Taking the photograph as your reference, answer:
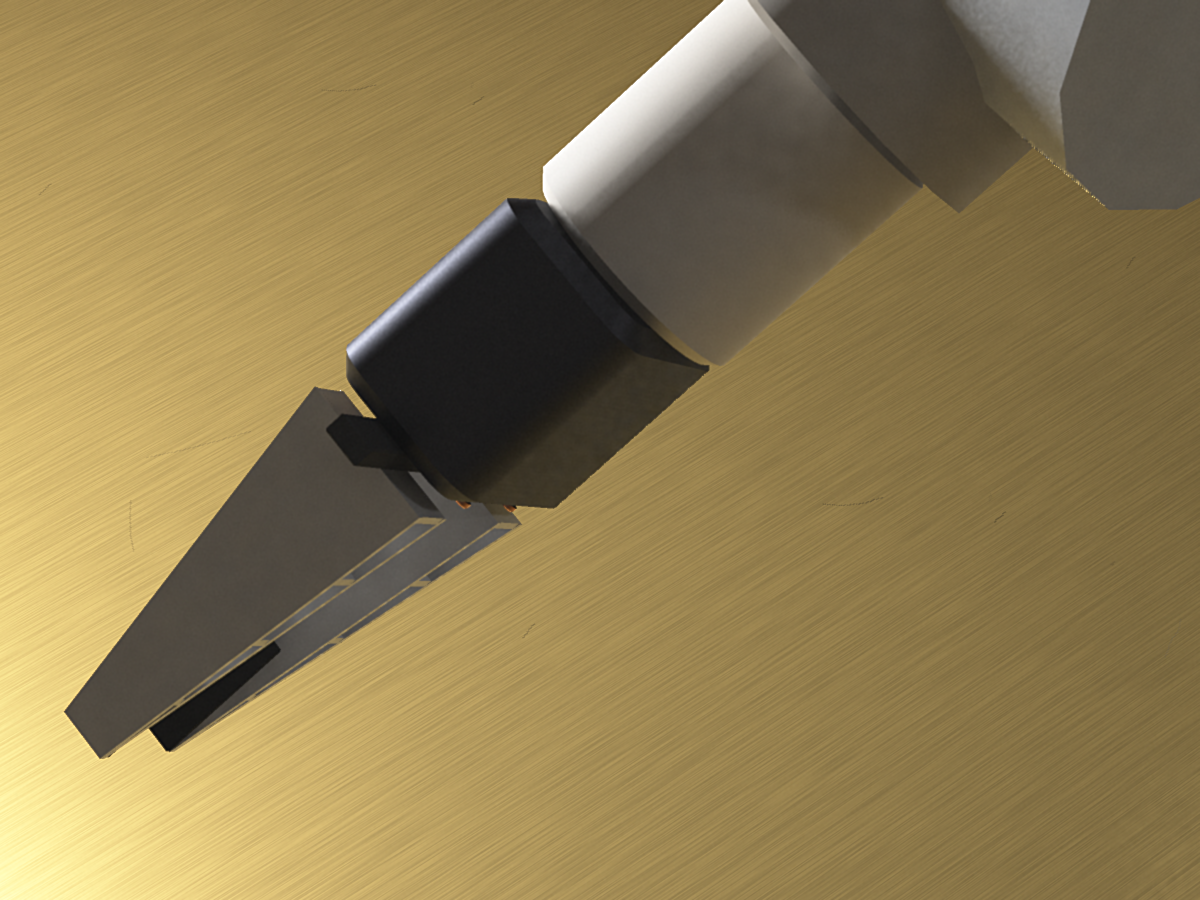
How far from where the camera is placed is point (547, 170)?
82.6cm

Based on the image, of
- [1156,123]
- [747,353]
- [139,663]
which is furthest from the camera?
[747,353]

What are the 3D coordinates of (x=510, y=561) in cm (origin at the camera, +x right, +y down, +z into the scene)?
(-3.4, 4.2, 136.8)

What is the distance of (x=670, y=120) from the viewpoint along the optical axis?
806mm

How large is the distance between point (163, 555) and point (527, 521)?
139mm

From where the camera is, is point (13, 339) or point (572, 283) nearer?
point (572, 283)

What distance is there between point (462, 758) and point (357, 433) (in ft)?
1.70

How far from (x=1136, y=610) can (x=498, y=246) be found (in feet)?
1.98

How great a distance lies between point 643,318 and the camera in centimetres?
81.2

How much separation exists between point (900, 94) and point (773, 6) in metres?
0.03

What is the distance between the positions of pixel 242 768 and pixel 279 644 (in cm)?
42.5

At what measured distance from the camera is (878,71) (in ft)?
2.57

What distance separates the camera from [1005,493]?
55.00 inches

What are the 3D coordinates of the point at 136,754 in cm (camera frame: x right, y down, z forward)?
(-16.7, 11.0, 130.0)

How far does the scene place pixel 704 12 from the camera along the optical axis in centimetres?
160.4

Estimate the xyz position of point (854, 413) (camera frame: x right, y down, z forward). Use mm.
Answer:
(101, -14, 1427)

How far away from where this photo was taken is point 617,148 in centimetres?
81.1

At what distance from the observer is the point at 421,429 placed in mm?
808

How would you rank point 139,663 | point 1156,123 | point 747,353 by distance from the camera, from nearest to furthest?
point 1156,123 < point 139,663 < point 747,353

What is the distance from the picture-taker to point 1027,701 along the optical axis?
4.339 feet

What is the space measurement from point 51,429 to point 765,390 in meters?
0.28

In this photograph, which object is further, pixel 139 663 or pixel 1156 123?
pixel 139 663
